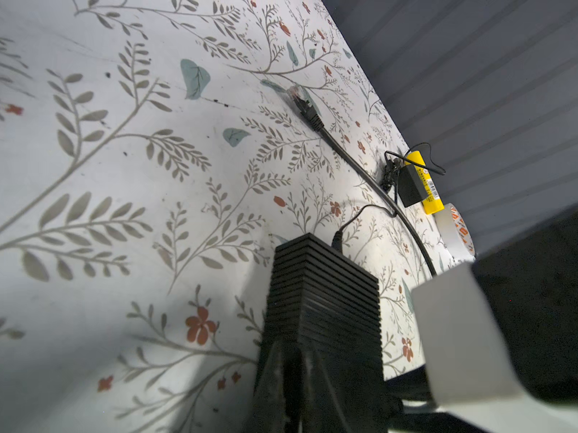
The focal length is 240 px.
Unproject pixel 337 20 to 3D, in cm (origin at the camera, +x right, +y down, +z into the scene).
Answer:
(9.2, -34.7, 45.8)

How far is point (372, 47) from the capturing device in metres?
0.454

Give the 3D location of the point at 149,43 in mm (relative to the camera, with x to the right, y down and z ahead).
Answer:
(-77, -90, 136)

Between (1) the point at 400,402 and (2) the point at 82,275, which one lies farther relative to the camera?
(1) the point at 400,402

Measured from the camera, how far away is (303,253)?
12.3 centimetres

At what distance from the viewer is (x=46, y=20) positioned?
0.342ft

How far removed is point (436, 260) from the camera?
339 millimetres

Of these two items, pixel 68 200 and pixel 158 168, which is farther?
pixel 158 168

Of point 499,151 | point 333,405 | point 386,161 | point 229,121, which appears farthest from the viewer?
point 499,151

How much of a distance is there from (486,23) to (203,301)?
1.767 ft

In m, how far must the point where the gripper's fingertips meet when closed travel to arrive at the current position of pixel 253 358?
0.026

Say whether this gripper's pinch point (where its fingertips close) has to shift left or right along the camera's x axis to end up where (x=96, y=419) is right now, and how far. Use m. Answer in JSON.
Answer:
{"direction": "left", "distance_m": 0.058}

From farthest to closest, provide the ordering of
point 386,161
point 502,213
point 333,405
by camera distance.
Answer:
point 502,213
point 386,161
point 333,405

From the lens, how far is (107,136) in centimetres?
10.4

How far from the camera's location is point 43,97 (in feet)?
0.307

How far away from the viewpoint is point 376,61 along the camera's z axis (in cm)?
46.1

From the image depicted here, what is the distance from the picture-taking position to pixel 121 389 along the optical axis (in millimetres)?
79

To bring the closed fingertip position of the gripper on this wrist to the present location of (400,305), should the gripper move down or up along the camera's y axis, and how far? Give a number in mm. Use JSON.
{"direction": "down", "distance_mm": 26}

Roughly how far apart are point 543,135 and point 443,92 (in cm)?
17.7

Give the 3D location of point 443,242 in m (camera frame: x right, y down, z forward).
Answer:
(0.253, 0.039, 0.394)

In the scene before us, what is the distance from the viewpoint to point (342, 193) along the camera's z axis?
0.734 ft

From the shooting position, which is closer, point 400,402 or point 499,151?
point 400,402

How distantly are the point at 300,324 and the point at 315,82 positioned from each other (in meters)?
0.254

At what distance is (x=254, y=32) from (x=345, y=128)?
0.429 ft

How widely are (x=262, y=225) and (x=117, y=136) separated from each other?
8.0 cm

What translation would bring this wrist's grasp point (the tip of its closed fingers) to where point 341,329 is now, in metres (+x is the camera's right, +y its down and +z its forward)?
(0.025, 0.001, 0.026)

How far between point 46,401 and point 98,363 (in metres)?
0.012
